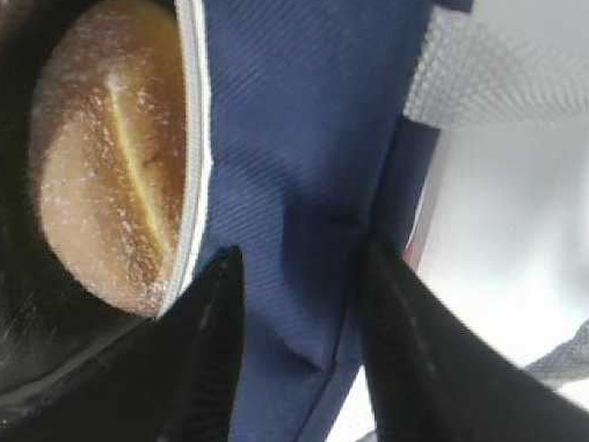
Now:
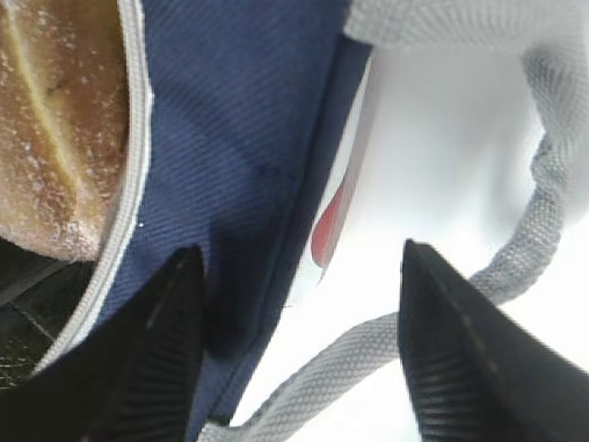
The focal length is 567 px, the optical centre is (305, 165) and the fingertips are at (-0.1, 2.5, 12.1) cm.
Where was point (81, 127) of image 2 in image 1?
[171, 195]
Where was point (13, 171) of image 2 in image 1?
[109, 235]
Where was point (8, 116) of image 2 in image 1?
[107, 185]
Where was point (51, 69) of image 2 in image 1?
[147, 143]
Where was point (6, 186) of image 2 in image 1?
[102, 248]
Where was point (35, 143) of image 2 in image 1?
[129, 209]
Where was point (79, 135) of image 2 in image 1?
[169, 203]
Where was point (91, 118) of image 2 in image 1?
[180, 188]
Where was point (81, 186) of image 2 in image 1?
[168, 249]
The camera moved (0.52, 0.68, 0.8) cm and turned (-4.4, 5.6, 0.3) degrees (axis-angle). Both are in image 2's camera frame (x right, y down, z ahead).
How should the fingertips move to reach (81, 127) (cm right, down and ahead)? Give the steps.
Match in image 1: (171, 195)
Lens distortion: small
With the camera's turn undone = (171, 195) rotated by (4.4, -5.6, -0.3) degrees = (111, 152)
Parallax in x = 111 − 81 = 30 px
Pixels from centre = 111 − 305 = -194 px
Depth = (focal length × move right − pixels from centre × move ahead) / parallax = (567 × 0.52 − (-194) × 0.8) / 30 = (294.84 − (-155.2)) / 30 = 450.04 / 30 = 15.0 cm
Right of the camera = (x − centre x) × depth / focal length = (81 − 305) × 15.0 / 567 = -5.9 cm
Down from the camera = (y − centre y) × depth / focal length = (127 − 165) × 15.0 / 567 = -1.0 cm
Offset = (right, down, depth) − fingertips = (-5.9, -1.0, 15.0) − (-0.1, 2.5, 12.1) = (-5.8, -3.5, 2.9) cm
Between the fingers? no
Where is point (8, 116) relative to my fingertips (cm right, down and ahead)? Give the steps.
Match in image 1: (107, 185)
Lens distortion: small
With the camera's turn undone = (107, 185) rotated by (4.4, -5.6, -0.3) degrees = (42, 143)
Parallax in x = 42 − 8 = 34 px
Pixels from centre = 42 − 305 = -263 px
Depth = (focal length × move right − pixels from centre × move ahead) / parallax = (567 × 0.52 − (-263) × 0.8) / 34 = (294.84 − (-210.4)) / 34 = 505.24 / 34 = 14.9 cm
Right of the camera = (x − centre x) × depth / focal length = (8 − 305) × 14.9 / 567 = -7.8 cm
Down from the camera = (y − centre y) × depth / focal length = (116 − 165) × 14.9 / 567 = -1.3 cm
Offset = (right, down, depth) − fingertips = (-7.8, -1.3, 14.9) − (-0.1, 2.5, 12.1) = (-7.7, -3.8, 2.8) cm
Between the fingers? no
